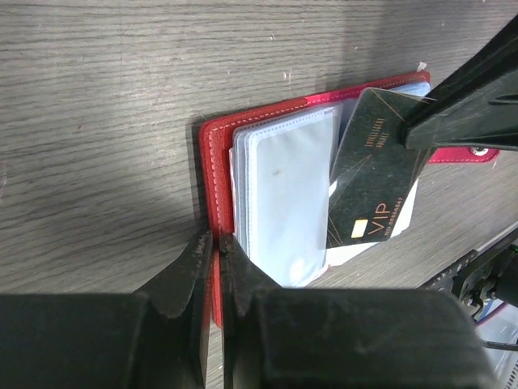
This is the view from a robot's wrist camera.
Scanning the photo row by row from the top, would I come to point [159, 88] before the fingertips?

Yes.

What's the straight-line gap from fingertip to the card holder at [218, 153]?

The gap is 4 centimeters.

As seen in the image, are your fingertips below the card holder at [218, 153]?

Yes.

